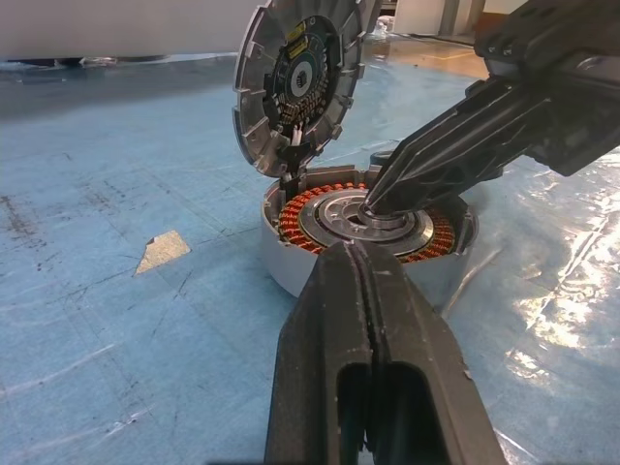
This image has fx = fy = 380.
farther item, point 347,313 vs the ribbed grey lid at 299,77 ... the ribbed grey lid at 299,77
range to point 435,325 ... 6.8 cm
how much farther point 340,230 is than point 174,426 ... 4.7 cm
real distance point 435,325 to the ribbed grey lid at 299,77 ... 13.9 cm
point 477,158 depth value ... 14.6 cm
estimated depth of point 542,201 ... 25.0 cm
